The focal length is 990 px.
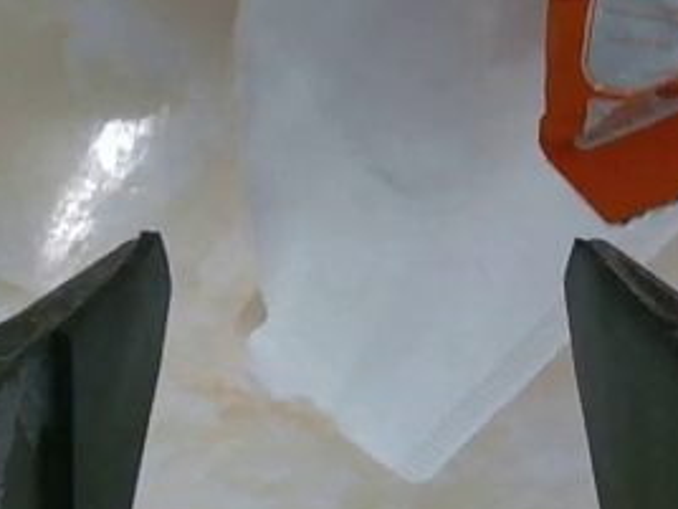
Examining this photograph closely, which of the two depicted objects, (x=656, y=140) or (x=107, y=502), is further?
(x=656, y=140)

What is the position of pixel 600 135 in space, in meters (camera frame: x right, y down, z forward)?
(0.042, -0.019, 0.156)

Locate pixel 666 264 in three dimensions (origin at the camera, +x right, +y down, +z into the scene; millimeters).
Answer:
(71, 2, 214)

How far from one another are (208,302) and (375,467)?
0.061 m

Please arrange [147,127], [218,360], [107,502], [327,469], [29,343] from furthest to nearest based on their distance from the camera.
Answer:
[327,469], [218,360], [147,127], [107,502], [29,343]

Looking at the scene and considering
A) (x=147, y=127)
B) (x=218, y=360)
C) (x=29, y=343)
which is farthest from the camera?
(x=218, y=360)

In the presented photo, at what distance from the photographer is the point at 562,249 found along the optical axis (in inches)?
7.94

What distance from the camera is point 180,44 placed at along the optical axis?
168 millimetres

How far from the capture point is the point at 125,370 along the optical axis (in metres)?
0.128

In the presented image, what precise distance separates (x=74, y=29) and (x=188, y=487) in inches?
4.17

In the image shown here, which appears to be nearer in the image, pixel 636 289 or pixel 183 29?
pixel 636 289

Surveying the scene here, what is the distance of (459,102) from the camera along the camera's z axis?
0.587 feet

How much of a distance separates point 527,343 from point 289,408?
5.2 cm

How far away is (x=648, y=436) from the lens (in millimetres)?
108

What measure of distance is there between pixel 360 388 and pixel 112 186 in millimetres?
68

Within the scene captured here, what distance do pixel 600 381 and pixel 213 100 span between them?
8.4 cm

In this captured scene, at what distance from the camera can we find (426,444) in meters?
0.223

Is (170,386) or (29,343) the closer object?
(29,343)

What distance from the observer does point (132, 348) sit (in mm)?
132

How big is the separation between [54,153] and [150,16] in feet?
0.099

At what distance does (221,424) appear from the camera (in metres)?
0.215

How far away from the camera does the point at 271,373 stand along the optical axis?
209 millimetres

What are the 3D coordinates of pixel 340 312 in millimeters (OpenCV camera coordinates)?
(0, 11, 200)
